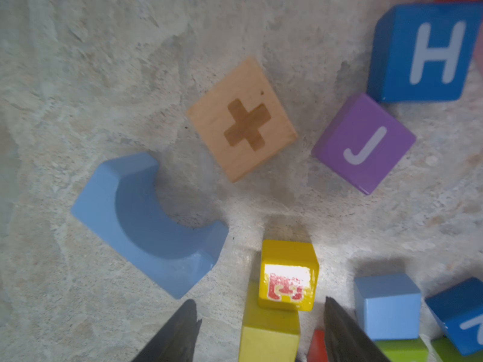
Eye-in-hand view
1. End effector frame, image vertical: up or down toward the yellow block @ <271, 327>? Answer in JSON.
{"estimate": "down"}
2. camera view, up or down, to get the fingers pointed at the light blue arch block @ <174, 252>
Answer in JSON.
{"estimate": "up"}
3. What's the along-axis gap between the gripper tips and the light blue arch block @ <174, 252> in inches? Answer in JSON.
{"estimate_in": 0.4}
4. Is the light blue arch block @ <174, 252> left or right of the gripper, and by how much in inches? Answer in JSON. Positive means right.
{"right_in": -1.6}
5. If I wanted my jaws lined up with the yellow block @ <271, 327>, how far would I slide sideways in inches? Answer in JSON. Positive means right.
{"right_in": 0.2}
